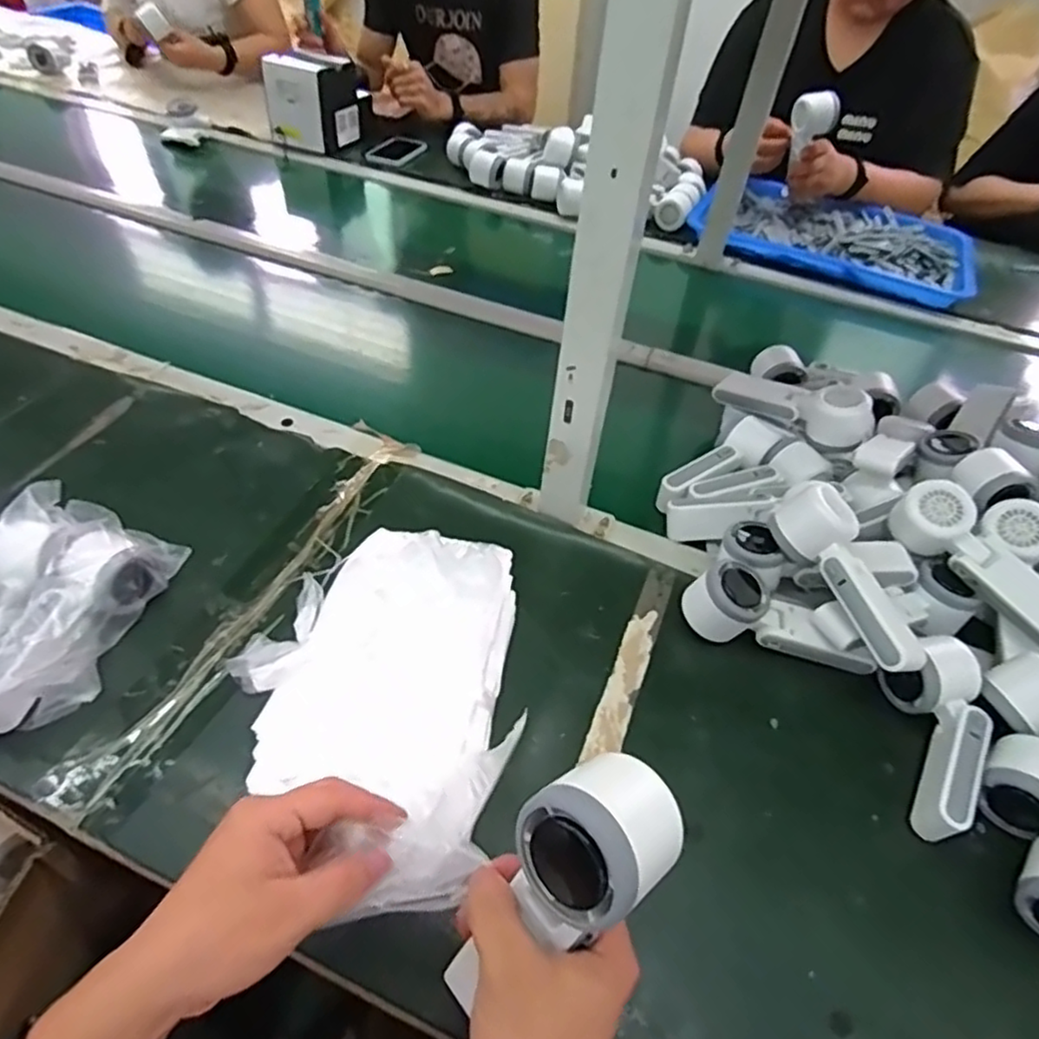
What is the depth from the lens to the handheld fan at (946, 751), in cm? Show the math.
Opposite edges: (921, 637), (963, 832)
Actual size across the view ≈ 15.7 cm
Size in the image = √((963 - 921)² + (832 - 637)²) = 199 px
Focal length ≈ 660 px
Depth = focal length · actual size / size in the image = 660 · 15.7 / 199 = 52.1 cm
